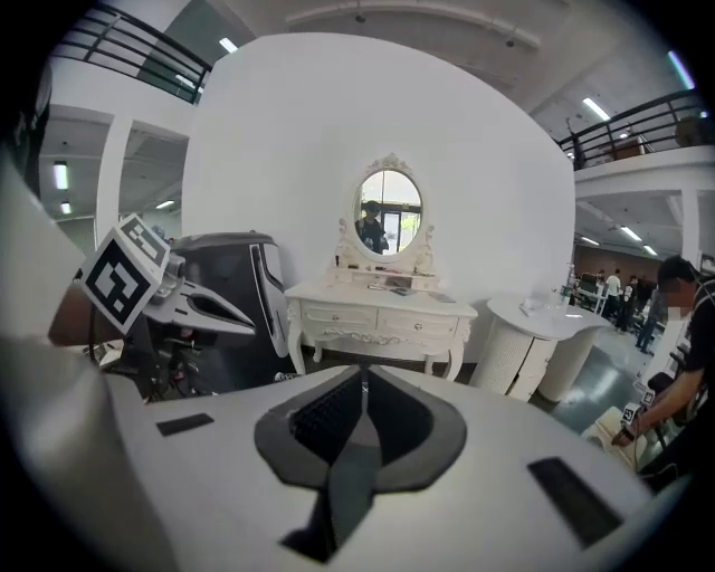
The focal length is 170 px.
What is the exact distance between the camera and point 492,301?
0.916 metres

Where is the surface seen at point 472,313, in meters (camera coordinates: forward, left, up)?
(0.723, -0.531, -0.132)

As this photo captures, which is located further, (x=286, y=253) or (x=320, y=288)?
(x=286, y=253)

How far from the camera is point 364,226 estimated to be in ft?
3.582

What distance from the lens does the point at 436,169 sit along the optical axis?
35.93 inches

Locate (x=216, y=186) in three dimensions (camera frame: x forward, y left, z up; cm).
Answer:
(102.7, 121.5, 83.6)

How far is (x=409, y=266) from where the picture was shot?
1.097 m

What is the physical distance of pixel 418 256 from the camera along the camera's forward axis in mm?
1073

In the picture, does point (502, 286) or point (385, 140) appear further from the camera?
point (502, 286)

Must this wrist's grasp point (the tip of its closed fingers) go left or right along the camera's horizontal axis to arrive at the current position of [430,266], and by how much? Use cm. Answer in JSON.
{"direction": "right", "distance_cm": 46.2}

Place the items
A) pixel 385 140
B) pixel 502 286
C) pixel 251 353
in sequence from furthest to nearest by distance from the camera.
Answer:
pixel 502 286, pixel 385 140, pixel 251 353

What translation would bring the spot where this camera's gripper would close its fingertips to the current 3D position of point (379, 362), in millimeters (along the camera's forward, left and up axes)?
(1255, -158, -601)

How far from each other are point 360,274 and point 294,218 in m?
0.610

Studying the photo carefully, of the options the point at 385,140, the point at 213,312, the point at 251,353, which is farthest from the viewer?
the point at 385,140

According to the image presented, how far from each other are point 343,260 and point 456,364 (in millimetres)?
940

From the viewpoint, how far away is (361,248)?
1.110m

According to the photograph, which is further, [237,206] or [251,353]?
[237,206]

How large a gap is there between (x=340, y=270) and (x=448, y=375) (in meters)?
0.894

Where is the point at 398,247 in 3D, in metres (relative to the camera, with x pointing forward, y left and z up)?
(1.101, -0.246, 0.257)

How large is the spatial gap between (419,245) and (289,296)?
2.762ft

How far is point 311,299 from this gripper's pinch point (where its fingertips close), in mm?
738

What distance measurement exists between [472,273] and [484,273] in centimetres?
10.0

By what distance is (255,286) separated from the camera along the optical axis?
2.624 ft

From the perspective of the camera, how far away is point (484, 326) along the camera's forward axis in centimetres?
113.8

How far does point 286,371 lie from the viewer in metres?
1.044

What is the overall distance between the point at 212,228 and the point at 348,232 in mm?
1215

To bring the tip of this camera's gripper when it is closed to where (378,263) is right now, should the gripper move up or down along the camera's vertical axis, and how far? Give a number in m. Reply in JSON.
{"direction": "up", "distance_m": 0.205}
